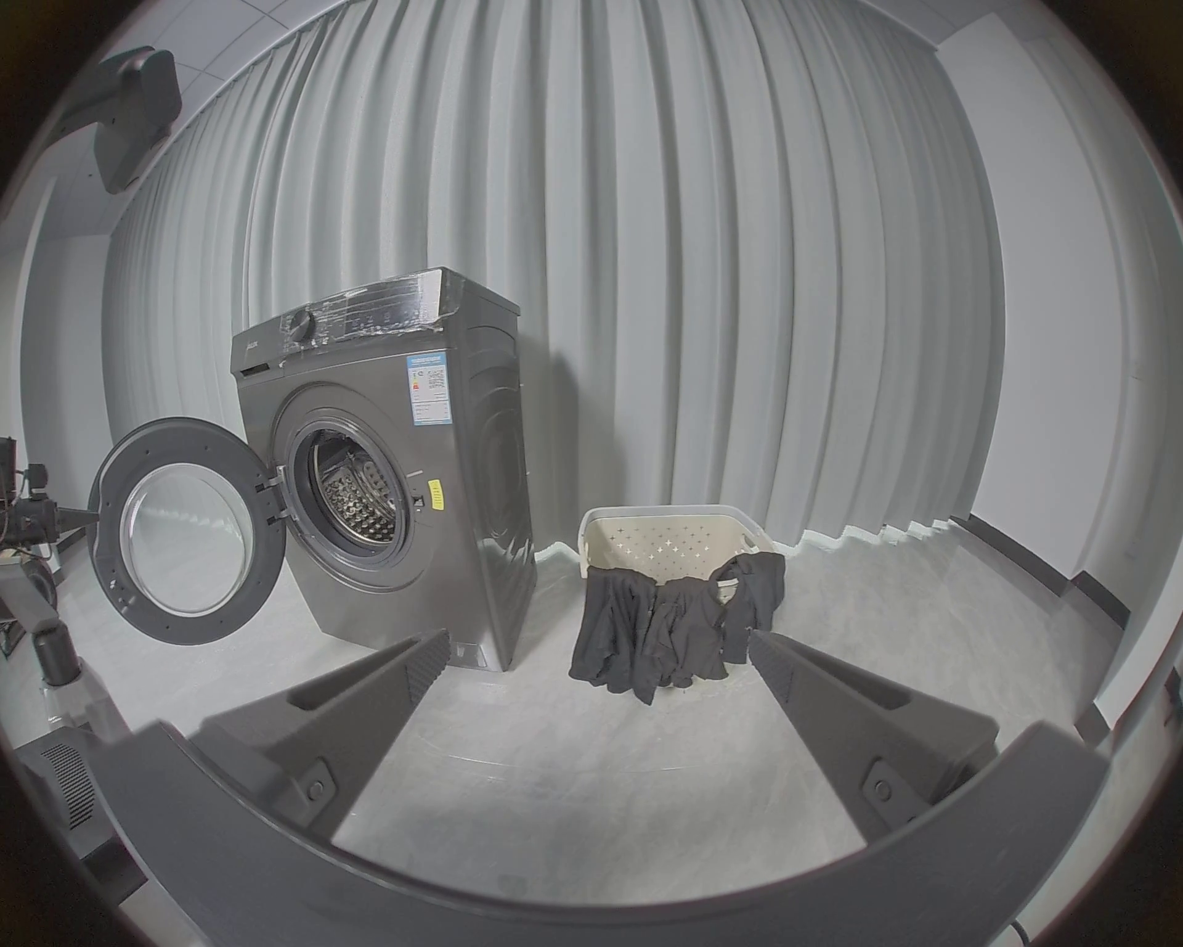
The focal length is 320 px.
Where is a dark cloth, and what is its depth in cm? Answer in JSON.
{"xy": [621, 597], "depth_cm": 51.2}
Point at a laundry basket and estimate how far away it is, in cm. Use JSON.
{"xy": [667, 544], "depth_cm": 78.4}
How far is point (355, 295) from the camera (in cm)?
40.8
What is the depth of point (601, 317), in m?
0.93
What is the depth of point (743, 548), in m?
0.69
